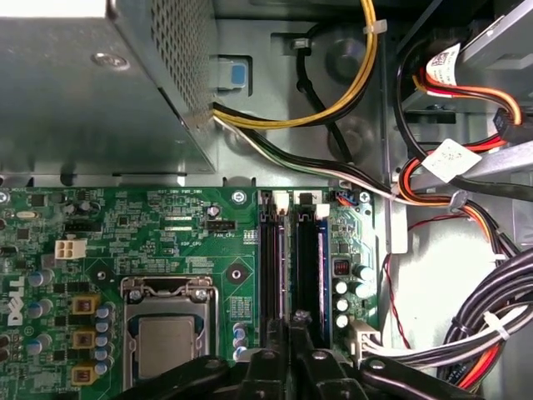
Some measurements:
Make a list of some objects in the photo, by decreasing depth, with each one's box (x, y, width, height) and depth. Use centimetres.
1. thin red wire: [384, 215, 82, 134], 18.7 cm
2. green motherboard: [0, 188, 377, 212], 18.2 cm
3. yellow cable: [214, 0, 163, 129], 14.3 cm
4. black cable bundle: [437, 249, 96, 134], 14.0 cm
5. yellow cable: [411, 75, 110, 50], 12.1 cm
6. yellow cable: [426, 72, 96, 53], 12.1 cm

